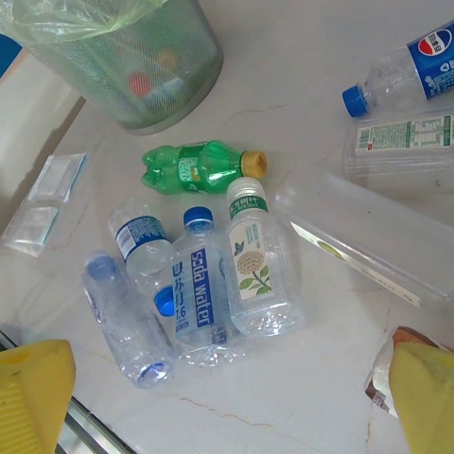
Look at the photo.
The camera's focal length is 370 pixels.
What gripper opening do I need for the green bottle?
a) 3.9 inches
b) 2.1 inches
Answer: b
